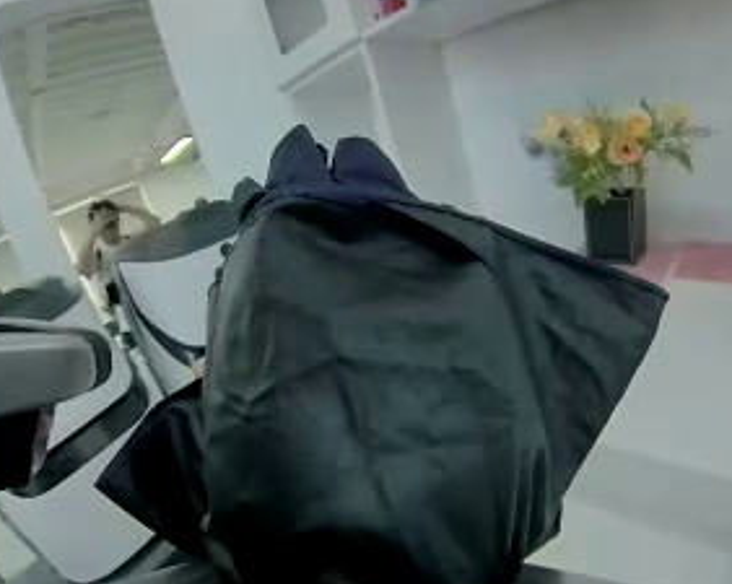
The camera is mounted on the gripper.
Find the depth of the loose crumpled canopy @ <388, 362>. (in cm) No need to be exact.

~9 cm

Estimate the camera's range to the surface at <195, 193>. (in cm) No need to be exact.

~551 cm

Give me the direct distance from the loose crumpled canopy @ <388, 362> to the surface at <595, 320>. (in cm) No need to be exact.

~6 cm

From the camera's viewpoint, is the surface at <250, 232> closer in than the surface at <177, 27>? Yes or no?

yes

